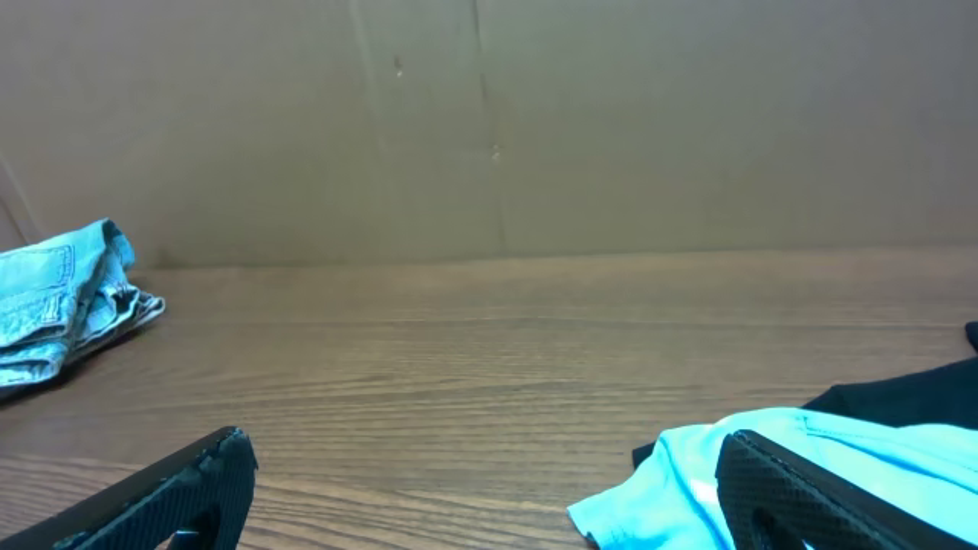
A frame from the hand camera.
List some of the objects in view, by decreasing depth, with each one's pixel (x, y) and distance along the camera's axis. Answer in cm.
light blue cloth: [64, 298]; 52.5 cm
black cloth: [948, 394]; 32.3 cm
light blue cloth: [929, 472]; 27.2 cm

